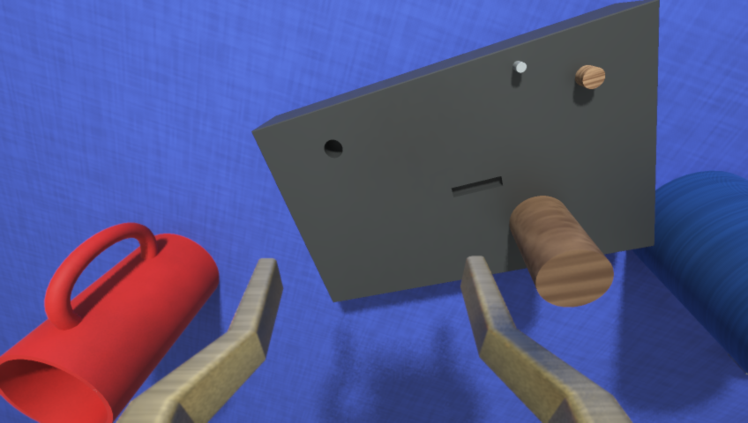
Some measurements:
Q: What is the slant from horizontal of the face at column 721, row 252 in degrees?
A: 90
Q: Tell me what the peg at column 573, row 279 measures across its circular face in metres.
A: 0.030
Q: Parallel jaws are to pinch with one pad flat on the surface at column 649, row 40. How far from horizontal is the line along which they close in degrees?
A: 90
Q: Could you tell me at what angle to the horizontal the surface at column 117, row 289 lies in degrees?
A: 90
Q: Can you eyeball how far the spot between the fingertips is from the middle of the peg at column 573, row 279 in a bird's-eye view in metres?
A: 0.083
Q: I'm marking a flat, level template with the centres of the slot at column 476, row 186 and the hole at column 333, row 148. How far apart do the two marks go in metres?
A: 0.078
